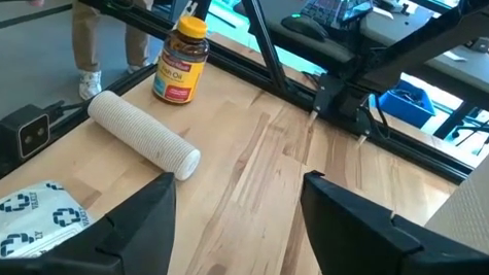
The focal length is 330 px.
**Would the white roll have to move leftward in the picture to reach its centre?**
no

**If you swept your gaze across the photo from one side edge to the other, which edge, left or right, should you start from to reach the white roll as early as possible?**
left

